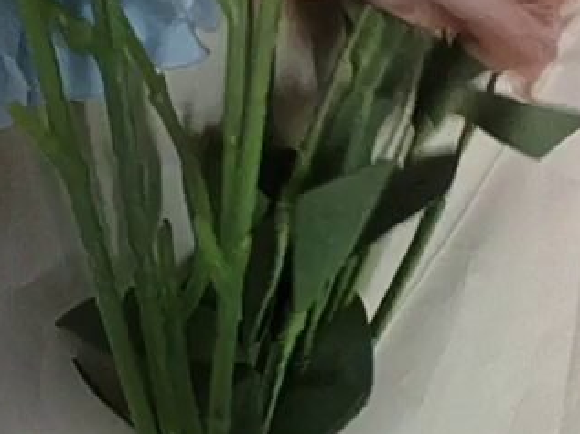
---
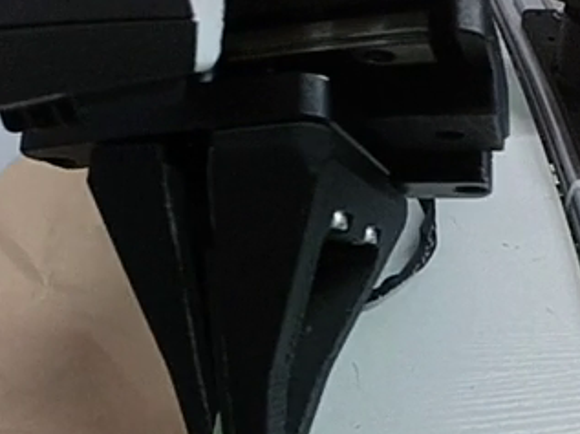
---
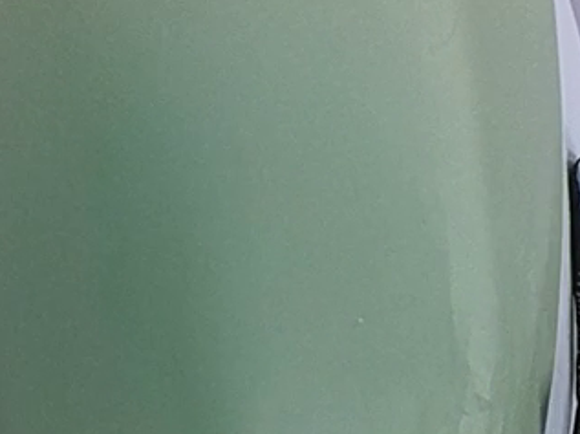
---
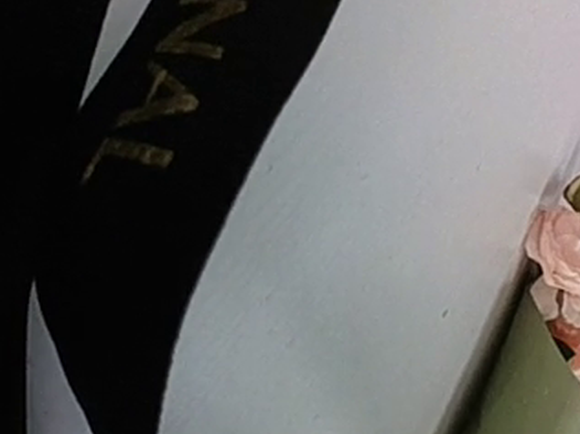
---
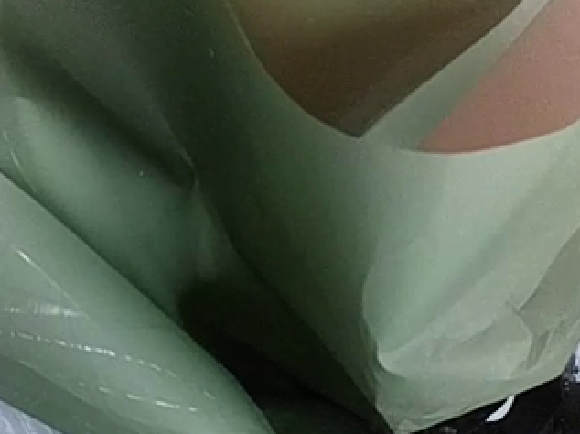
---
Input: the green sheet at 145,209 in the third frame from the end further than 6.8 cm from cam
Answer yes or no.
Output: yes
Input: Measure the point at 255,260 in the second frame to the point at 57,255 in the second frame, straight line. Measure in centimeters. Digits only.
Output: 36.0
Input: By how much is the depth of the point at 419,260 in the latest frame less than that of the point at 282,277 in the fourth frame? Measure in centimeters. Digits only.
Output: 4.4
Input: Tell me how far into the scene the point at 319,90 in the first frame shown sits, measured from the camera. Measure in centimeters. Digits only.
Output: 11.6
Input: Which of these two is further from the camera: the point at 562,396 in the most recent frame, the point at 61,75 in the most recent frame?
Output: point at 562,396 in the most recent frame
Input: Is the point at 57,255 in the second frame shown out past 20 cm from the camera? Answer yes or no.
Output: yes
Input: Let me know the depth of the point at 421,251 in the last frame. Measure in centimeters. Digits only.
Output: 9.1
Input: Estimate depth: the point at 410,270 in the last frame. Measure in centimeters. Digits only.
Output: 9.4
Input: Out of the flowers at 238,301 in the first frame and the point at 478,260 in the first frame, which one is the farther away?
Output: point at 478,260 in the first frame
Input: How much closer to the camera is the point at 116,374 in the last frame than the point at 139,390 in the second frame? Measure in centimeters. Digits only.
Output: 25.2
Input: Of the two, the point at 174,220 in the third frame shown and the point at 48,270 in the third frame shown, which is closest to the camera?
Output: point at 48,270 in the third frame shown
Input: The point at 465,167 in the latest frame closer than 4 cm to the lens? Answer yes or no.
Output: no
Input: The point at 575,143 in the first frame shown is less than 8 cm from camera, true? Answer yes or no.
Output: no
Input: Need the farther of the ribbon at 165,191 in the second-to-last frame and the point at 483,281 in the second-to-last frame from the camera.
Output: point at 483,281 in the second-to-last frame
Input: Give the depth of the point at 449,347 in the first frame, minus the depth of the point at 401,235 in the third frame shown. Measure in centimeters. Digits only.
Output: -8.1
